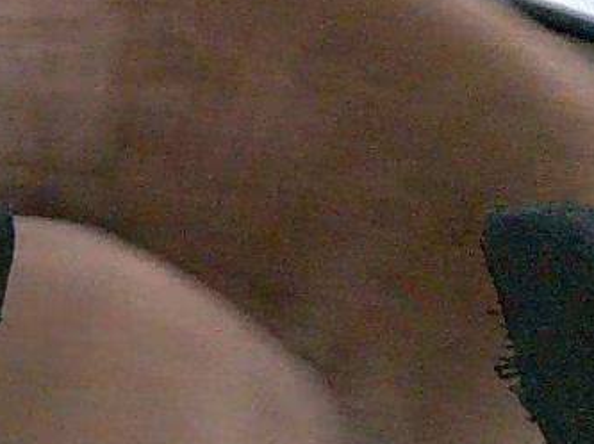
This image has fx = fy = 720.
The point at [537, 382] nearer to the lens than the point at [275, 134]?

yes

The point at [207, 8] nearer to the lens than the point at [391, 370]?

no

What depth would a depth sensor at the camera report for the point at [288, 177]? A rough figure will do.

The point at [288, 177] appears at a camera distance of 702 mm.

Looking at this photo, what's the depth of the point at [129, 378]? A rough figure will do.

Relative to the camera, the point at [129, 378] sits at a depth of 632 mm.

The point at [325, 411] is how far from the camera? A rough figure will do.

Measured from the camera, the point at [325, 411] is 696 mm away.

